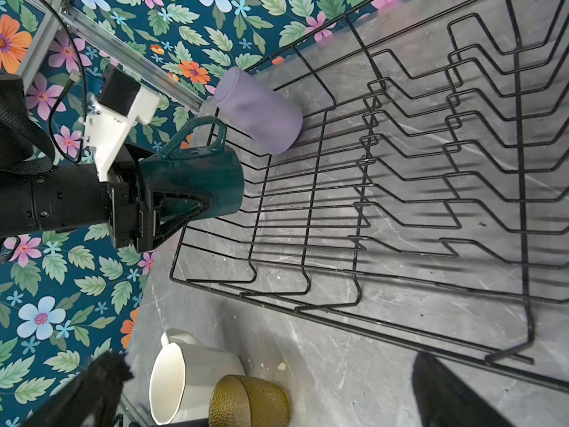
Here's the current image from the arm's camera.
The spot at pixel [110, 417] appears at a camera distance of 8.3 centimetres.
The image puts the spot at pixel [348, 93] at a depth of 46.6 centimetres.
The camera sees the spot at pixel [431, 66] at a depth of 38.7 centimetres.
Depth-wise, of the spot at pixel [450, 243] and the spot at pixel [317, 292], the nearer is the spot at pixel [450, 243].
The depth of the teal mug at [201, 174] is 31.2 centimetres.
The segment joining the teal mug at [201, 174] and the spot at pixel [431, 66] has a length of 31.8 centimetres.
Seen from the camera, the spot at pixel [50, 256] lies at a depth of 64.8 centimetres.
